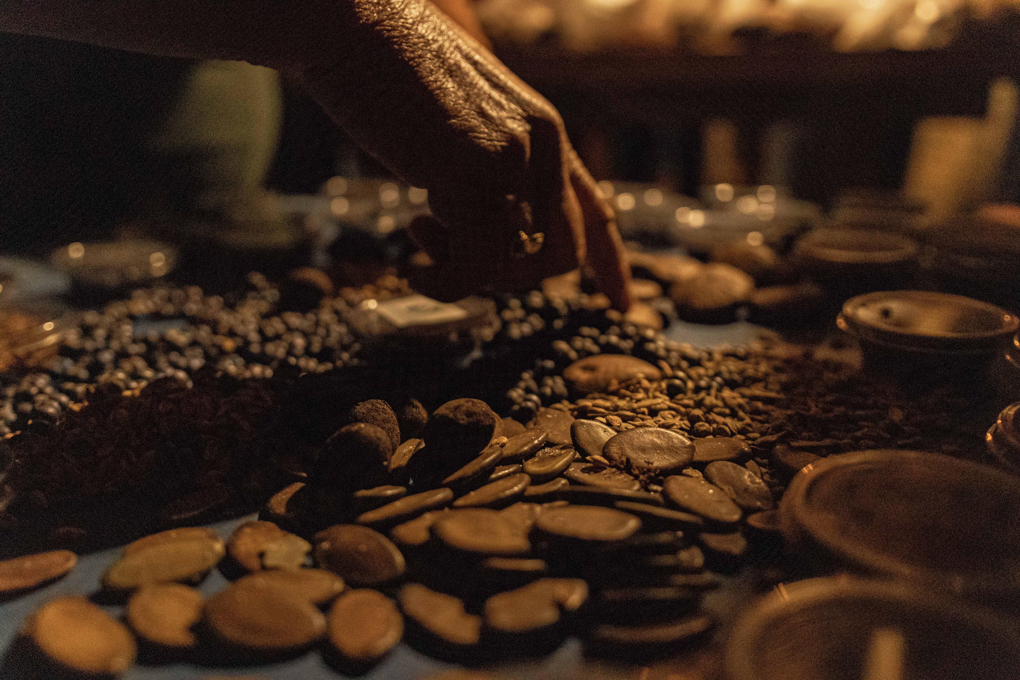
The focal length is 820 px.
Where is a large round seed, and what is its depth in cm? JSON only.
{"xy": [587, 523], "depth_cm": 23.0}
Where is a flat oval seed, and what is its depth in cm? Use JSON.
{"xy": [163, 564], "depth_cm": 23.5}
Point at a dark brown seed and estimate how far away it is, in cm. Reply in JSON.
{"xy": [263, 619], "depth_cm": 21.1}
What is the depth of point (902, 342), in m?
0.327
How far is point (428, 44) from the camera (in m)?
0.309
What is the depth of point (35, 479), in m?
0.275
